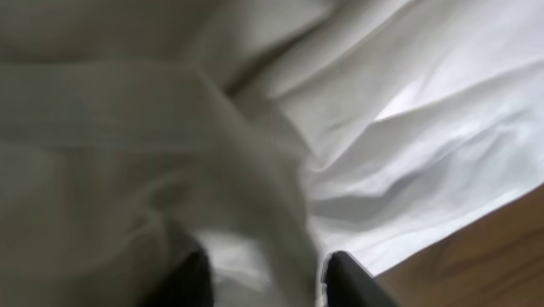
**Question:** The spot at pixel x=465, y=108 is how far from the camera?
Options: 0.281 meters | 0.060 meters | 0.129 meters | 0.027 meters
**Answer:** 0.129 meters

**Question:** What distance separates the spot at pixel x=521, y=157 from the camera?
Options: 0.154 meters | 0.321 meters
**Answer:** 0.154 meters

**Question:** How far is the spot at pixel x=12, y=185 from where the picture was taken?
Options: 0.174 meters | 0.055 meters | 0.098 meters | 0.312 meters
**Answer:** 0.098 meters

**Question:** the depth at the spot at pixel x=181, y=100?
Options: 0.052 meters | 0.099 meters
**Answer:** 0.099 meters

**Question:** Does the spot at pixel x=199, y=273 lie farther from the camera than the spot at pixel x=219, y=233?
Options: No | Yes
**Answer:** No

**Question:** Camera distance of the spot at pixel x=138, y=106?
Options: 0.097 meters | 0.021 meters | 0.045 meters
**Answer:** 0.097 meters

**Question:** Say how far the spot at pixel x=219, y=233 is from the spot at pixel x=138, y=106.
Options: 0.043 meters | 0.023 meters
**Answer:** 0.043 meters

